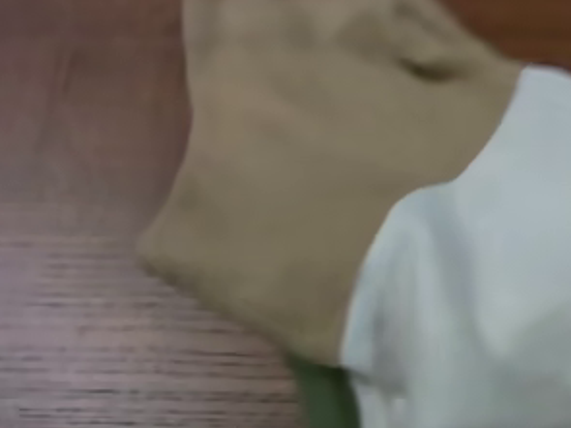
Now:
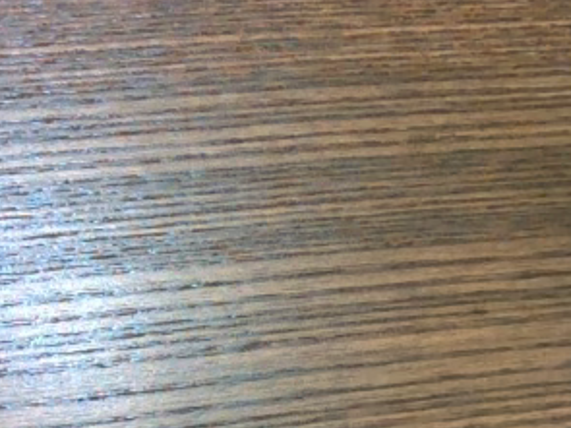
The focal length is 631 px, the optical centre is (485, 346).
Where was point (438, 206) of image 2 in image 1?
out of view
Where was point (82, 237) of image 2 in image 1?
out of view
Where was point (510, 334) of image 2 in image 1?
out of view
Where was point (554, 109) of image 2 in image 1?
out of view
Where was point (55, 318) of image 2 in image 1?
out of view
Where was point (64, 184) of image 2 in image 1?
out of view
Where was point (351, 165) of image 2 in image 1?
out of view
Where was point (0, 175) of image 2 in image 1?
out of view
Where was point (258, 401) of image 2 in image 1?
out of view
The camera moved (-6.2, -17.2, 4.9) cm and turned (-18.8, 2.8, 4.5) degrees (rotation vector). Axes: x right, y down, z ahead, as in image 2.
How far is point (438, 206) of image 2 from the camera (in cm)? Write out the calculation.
Match in image 1: out of view, so can't triangulate
Depth ≈ 9.6 cm
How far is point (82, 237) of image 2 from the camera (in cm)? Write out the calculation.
Match in image 1: out of view, so can't triangulate
Depth ≈ 9.2 cm
